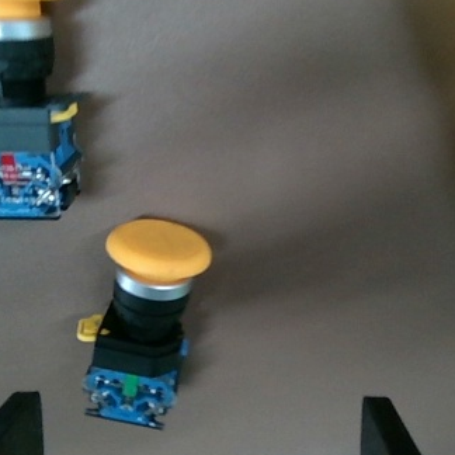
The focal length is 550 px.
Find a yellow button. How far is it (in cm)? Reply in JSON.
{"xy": [159, 252], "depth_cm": 19.7}
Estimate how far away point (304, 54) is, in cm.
20.0
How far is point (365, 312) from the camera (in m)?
0.23
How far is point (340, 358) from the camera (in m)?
0.24
